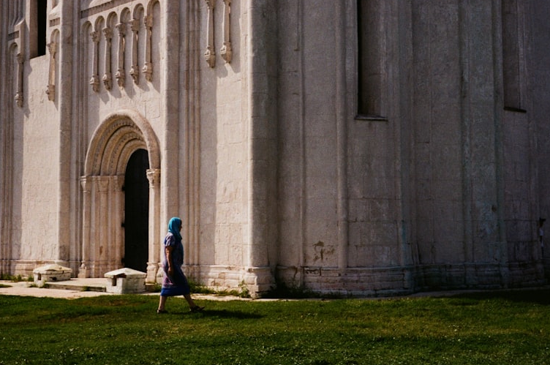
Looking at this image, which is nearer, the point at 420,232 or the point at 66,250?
the point at 420,232

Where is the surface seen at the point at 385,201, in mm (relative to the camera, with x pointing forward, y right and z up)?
(17040, 2309, -395)

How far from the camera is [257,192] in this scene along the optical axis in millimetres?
16850

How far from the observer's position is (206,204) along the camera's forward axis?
1855 centimetres

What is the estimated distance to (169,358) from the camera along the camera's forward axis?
10.3 meters

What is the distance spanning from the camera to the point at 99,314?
14.5 metres

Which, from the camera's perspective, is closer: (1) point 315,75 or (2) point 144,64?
(1) point 315,75

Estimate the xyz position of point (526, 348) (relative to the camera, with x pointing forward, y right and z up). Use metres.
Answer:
(10.97, 3.35, -2.21)

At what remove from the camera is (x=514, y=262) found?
18963mm

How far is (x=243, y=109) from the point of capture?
1744cm

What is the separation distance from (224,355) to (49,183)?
1438cm

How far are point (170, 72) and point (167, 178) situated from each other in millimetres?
2512

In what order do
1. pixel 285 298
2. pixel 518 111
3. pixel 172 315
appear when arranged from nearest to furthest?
pixel 172 315
pixel 285 298
pixel 518 111

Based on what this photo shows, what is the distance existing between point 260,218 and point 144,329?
197 inches

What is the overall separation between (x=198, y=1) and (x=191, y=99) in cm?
233

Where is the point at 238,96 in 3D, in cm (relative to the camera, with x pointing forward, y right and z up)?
(1787, -81, 188)

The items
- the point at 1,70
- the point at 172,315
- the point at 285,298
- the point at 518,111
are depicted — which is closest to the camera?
the point at 172,315

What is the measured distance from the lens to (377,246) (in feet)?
55.4

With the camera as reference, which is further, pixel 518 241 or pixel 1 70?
pixel 1 70

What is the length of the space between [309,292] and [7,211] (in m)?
12.2

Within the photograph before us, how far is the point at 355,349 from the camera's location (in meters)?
10.9

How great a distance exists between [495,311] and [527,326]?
1.40 meters

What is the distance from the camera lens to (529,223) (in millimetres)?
19531
